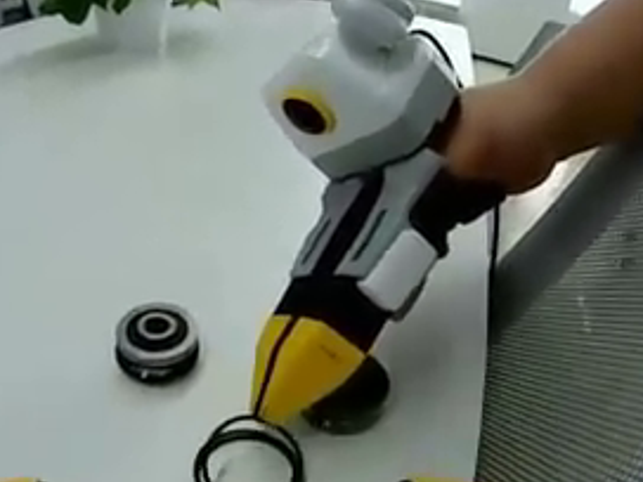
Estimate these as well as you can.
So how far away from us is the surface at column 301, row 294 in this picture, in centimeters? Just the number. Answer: 23.4
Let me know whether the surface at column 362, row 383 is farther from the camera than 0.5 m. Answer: no
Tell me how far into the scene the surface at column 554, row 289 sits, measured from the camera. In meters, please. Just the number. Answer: 0.303
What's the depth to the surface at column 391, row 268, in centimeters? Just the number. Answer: 19.6
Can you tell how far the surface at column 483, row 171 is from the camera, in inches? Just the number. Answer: 9.0
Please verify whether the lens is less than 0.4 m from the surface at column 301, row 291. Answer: yes
